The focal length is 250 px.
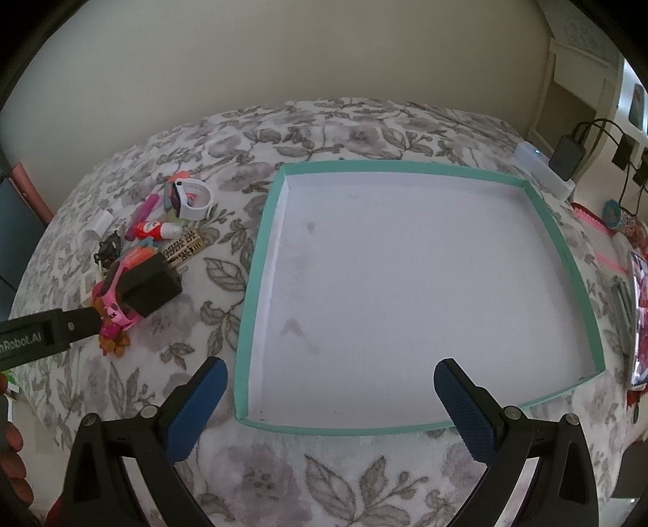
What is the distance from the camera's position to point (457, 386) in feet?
0.27

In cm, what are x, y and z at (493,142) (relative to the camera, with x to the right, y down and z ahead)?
(27.8, -24.1, 30.1)

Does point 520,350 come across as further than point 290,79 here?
No

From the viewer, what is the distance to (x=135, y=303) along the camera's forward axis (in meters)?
0.17

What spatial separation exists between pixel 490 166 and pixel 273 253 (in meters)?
0.31

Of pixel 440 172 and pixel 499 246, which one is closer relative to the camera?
pixel 499 246

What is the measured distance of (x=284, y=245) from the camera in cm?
21.3

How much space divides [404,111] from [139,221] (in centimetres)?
45.9

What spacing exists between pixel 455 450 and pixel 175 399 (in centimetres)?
16.4

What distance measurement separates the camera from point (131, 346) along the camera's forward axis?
0.581 feet

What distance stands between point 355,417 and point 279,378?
0.187 ft

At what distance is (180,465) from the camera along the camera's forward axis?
0.410ft

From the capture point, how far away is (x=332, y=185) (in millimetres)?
245

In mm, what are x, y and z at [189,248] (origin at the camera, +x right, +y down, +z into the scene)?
(-135, -36, 213)

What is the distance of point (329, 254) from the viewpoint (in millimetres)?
204

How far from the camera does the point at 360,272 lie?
0.19 meters

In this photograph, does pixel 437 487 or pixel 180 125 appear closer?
pixel 437 487

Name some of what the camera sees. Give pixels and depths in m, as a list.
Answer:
- empty teal-rimmed tray [259,260]: 0.179 m
